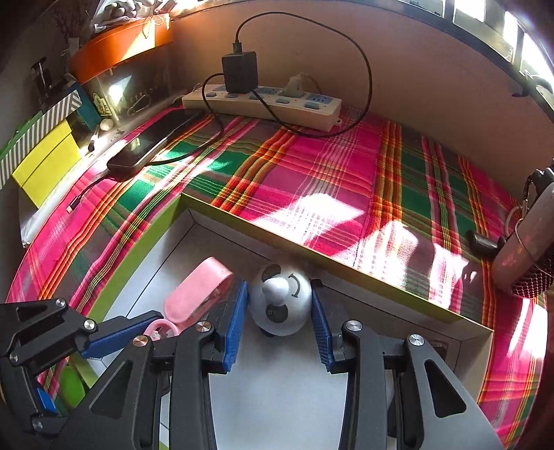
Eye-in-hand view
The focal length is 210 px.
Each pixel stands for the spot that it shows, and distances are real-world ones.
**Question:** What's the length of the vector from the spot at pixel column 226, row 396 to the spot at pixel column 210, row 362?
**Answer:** 5.9 centimetres.

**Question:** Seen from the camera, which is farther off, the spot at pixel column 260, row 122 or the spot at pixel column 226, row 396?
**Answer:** The spot at pixel column 260, row 122.

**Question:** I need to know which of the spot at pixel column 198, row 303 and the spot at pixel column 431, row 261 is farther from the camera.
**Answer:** The spot at pixel column 431, row 261.

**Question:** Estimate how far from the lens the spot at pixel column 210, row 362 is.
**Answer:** 6.4 centimetres.

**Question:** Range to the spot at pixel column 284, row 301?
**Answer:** 10.4 centimetres.

